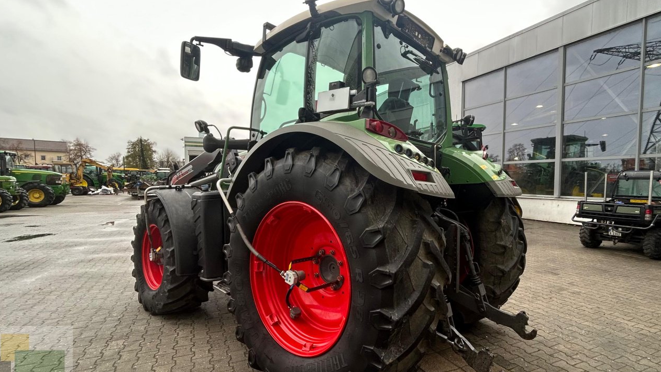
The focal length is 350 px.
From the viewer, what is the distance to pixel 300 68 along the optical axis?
2922 mm

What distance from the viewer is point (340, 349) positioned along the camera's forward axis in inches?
70.9

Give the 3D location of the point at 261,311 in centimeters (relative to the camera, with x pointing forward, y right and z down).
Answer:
(239, -45, 84)

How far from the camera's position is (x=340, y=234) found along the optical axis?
6.04ft

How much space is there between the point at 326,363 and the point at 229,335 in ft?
5.55

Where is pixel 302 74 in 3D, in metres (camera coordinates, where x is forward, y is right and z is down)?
(2.88, -0.21, -0.89)

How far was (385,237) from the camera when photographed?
1.68m

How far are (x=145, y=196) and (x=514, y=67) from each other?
13818 mm

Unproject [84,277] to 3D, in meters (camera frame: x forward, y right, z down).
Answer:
(5.47, -3.56, 1.35)

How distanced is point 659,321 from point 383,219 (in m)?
3.73

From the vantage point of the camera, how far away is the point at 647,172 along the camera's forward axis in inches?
284

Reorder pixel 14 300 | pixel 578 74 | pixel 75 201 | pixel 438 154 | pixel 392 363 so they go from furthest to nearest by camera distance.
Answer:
1. pixel 75 201
2. pixel 578 74
3. pixel 14 300
4. pixel 438 154
5. pixel 392 363

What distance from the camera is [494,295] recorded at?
2.70m

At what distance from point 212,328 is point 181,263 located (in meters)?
0.69

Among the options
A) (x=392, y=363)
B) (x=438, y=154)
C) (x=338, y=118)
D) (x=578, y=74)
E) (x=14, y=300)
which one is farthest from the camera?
(x=578, y=74)

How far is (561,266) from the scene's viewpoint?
5730 millimetres

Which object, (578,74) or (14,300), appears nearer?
(14,300)

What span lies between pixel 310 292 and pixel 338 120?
44.4 inches

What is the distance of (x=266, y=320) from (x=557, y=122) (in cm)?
1277

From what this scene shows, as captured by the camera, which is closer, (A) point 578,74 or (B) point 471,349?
(B) point 471,349

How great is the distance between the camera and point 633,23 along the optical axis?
9736 millimetres

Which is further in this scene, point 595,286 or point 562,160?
point 562,160

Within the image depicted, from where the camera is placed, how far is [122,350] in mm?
2990
